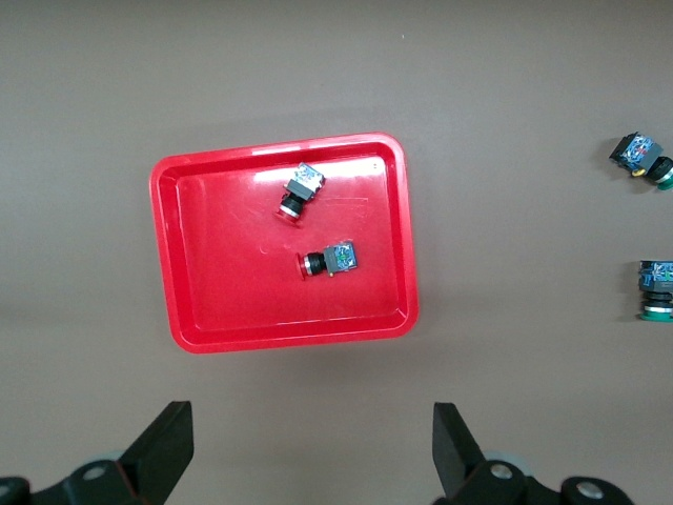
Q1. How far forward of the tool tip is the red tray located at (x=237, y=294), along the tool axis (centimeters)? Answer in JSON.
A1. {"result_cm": 39.6}

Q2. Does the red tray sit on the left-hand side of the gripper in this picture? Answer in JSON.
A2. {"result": true}

